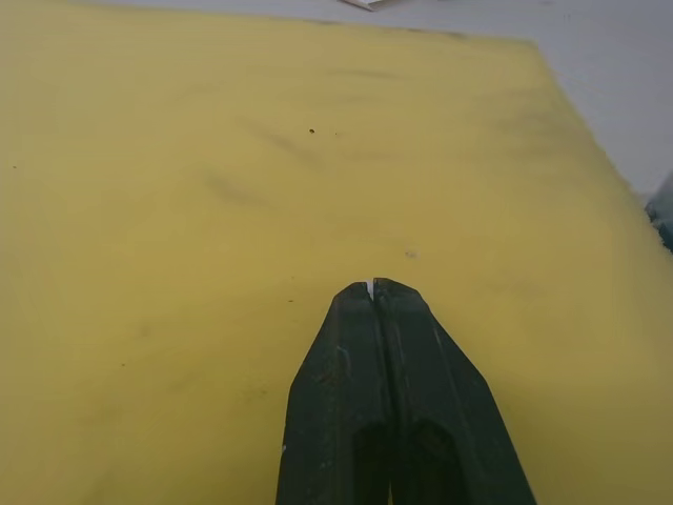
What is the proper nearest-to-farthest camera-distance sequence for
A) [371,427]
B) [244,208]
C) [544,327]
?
[371,427], [544,327], [244,208]

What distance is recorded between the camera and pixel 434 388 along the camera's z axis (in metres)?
0.06

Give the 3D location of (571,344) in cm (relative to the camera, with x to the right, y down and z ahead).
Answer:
(5.9, 2.4, 10.2)

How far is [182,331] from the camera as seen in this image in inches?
3.86

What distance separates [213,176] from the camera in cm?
14.0

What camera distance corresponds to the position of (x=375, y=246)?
0.398ft

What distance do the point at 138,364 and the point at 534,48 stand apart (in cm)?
26.7

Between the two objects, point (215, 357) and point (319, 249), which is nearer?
point (215, 357)

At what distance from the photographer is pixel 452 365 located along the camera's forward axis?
6.8cm

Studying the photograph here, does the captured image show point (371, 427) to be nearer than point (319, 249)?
Yes

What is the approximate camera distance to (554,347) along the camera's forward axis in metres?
0.10

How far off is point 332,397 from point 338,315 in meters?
0.02

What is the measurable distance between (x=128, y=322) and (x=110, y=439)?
2.7cm

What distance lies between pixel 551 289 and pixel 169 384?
100mm

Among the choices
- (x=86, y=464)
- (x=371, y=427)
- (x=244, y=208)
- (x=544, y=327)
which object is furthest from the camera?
(x=244, y=208)

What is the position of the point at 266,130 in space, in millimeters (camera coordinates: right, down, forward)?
(-26, -45, 161)

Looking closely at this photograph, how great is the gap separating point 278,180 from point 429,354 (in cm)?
9.0

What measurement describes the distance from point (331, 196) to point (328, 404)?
86 millimetres

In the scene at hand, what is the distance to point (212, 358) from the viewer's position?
94 mm

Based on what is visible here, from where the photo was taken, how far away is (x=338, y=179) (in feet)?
0.47

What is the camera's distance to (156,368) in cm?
9.2

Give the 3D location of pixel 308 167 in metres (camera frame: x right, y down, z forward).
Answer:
(-0.009, -0.028, 0.147)

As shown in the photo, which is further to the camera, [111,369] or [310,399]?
[111,369]
